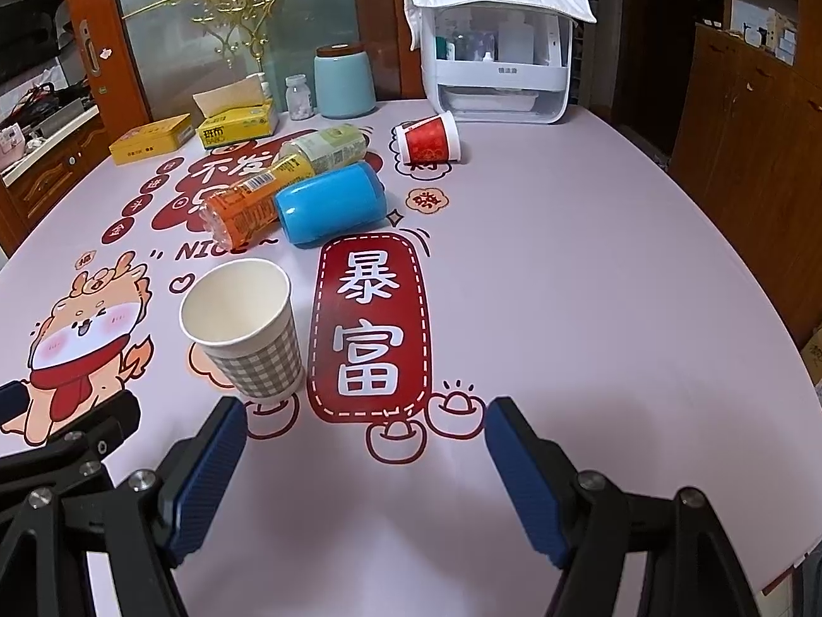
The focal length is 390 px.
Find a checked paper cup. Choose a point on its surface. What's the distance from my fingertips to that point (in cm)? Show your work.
Where the fingertips would meet: at (368, 405), depth ≈ 12.9 cm
Checked paper cup: at (236, 312), depth ≈ 25.9 cm
Ahead = object depth - fingertip depth = 25.9 - 12.9 = 13.0 cm
Right of the fingertips ≈ -9.1 cm
Down from the fingertips ≈ -2.7 cm
Straight-line distance = √(ahead² + right² + down²) = √(13.0² + (-9.1)² + (-2.7)²) = 16.1 cm
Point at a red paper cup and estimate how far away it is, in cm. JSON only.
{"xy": [428, 141], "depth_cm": 46.3}
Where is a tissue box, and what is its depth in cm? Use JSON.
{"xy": [155, 138], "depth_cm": 65.6}
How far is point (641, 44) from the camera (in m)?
1.80
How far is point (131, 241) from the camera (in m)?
0.45
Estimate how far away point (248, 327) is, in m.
0.27
